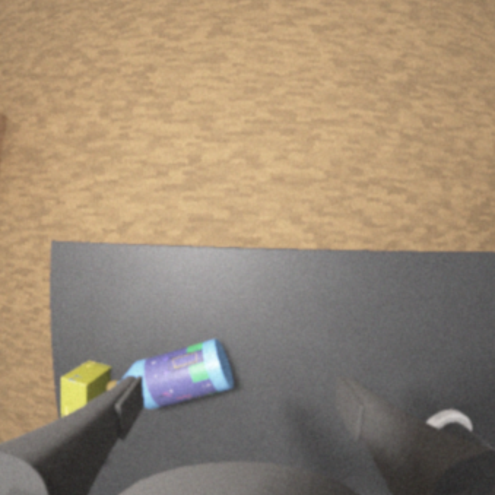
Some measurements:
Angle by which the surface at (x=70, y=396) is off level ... 0°
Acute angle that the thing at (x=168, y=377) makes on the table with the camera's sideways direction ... 19°
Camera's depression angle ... 88°
